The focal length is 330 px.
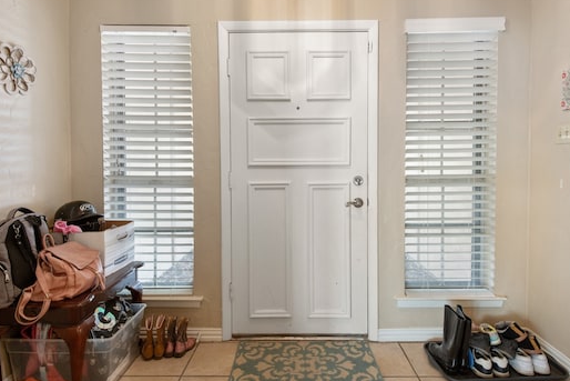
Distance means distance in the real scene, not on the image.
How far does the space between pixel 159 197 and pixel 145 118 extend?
1.74 ft

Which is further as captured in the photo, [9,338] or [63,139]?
[63,139]

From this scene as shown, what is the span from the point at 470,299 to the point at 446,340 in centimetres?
39

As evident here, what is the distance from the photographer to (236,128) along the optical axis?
2.15 meters

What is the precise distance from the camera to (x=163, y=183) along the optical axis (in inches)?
87.7

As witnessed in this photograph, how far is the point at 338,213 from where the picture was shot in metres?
2.18

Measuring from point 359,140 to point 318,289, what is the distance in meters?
1.02

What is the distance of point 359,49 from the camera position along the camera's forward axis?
82.0 inches

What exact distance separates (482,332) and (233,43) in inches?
92.8

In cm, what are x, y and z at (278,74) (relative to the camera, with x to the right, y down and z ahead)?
(-4, -76, 211)

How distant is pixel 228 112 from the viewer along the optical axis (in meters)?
2.14

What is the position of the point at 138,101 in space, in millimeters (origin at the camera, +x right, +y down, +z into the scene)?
(-972, -593, 2181)

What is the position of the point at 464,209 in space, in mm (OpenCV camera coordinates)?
(1196, 122, 2165)

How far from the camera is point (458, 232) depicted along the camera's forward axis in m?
2.18

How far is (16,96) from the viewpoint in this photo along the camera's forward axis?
5.84ft

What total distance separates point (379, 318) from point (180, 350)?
1.28 meters

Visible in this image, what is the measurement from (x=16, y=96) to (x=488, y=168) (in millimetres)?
2841

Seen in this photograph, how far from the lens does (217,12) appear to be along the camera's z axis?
2087mm

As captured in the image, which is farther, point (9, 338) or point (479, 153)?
point (479, 153)

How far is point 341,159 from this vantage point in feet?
7.04

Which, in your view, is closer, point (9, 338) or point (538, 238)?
point (9, 338)
